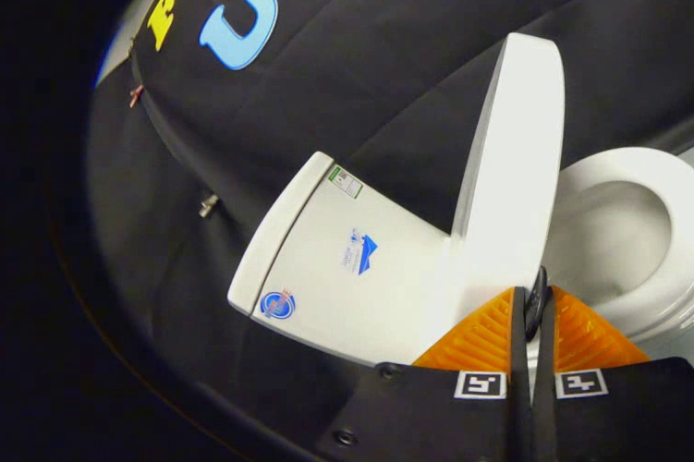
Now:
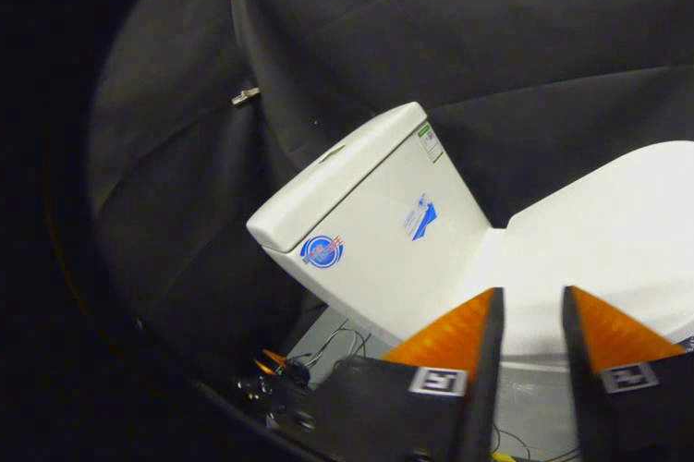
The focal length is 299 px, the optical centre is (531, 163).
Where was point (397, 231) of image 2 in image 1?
[340, 269]
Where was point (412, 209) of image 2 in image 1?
[347, 246]
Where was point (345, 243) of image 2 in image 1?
[294, 293]
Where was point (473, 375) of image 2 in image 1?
on the gripper
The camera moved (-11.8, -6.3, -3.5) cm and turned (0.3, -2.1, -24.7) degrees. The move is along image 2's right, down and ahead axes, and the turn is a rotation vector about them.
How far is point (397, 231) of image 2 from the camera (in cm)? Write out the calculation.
Match in image 1: (340, 269)
Lens distortion: too large to triangulate
Depth by eye ≈ 40.9 cm
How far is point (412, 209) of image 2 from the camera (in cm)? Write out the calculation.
Match in image 1: (347, 246)
Lens distortion: too large to triangulate
Depth by eye ≈ 45.0 cm
